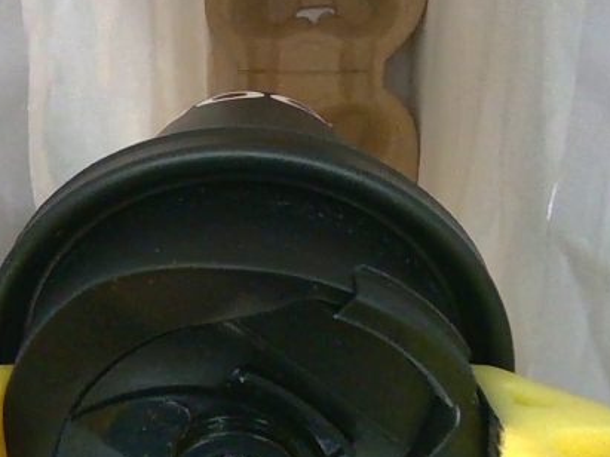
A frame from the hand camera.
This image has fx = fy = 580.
**Question:** What is the depth value of the spot at pixel (324,379)? Tell me briefly.
**Answer:** 3.0 inches from the camera.

**Question:** Estimate the distance from the camera to the spot at pixel (469,312). Tell me briefly.
**Answer:** About 3.7 inches from the camera.

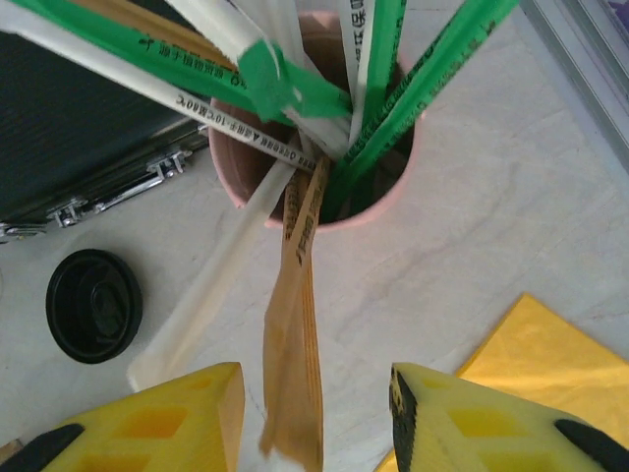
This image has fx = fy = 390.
**Question:** What is the depth value of the spot at pixel (192,226)? Tell me briefly.
**Answer:** 12.0 inches from the camera.

**Question:** Estimate the distance from the camera to the spot at pixel (64,403). Tell me briefly.
**Answer:** About 13.4 inches from the camera.

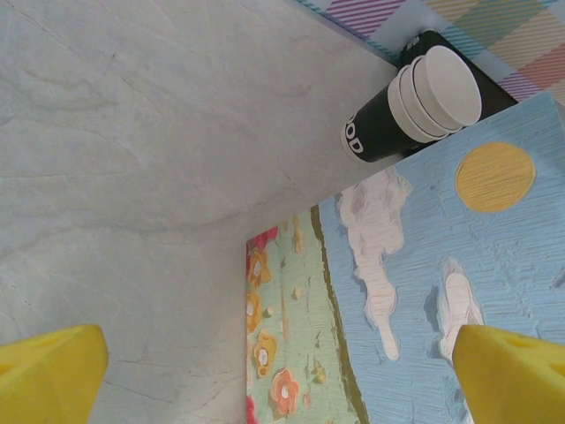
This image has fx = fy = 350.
**Question:** What is the depth value of the spot at pixel (235,294)? Tell me briefly.
**Answer:** 12.9 inches from the camera.

**Question:** Estimate the distance from the camera to the spot at pixel (89,179). Tell me briefly.
**Answer:** About 11.4 inches from the camera.

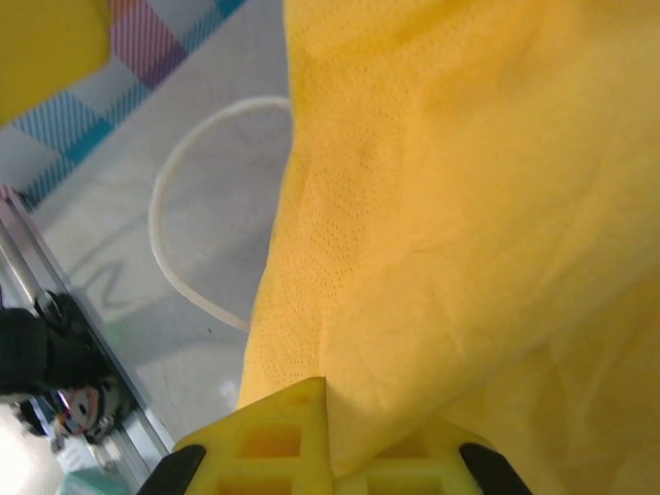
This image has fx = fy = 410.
**Question:** What is the depth value of the spot at pixel (129,295)? Tell me briefly.
**Answer:** 20.6 inches from the camera.

**Question:** Estimate the distance from the camera to the spot at pixel (147,191). Tell me briefly.
**Answer:** About 22.2 inches from the camera.

